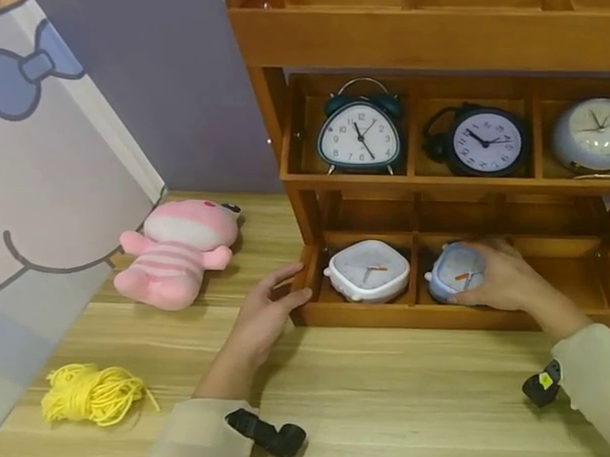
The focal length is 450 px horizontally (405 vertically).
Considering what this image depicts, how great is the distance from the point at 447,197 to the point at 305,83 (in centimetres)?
32.6

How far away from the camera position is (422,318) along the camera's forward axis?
1.728 ft

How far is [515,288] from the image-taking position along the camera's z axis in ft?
1.427

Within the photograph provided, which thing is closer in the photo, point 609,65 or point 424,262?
point 609,65

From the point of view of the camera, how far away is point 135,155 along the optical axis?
2.472 ft

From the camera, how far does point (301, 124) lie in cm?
52.4

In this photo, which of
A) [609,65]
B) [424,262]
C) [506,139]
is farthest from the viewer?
[424,262]

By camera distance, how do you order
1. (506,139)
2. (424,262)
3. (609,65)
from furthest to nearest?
(424,262)
(506,139)
(609,65)

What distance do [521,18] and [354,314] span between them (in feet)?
1.285

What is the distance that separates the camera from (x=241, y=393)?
477 millimetres

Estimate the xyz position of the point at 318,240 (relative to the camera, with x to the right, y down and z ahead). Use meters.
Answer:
(0.019, 0.017, 0.620)

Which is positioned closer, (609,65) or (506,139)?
(609,65)

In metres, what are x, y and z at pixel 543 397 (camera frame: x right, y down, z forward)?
(0.238, 0.192, 0.422)

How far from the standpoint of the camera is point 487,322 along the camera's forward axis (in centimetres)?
51.5

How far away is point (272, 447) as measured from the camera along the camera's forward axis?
1.496 feet

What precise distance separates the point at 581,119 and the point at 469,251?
23.1cm

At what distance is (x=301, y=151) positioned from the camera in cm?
52.7

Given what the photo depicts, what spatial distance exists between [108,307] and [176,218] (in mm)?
150

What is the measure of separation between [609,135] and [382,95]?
0.239 metres

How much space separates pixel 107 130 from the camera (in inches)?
28.42

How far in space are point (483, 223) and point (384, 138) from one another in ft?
0.964

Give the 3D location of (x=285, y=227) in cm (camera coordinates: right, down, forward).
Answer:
(-2.8, -0.1, 71.3)
